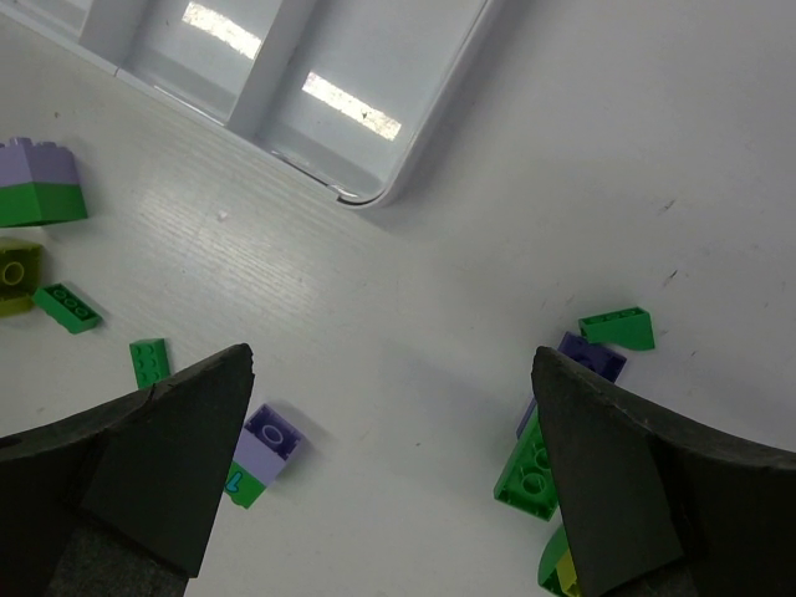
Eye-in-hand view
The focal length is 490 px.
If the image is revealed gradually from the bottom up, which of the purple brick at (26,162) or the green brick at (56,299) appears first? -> the green brick
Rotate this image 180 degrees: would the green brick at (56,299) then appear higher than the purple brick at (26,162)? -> yes
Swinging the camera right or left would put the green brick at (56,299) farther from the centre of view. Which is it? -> right
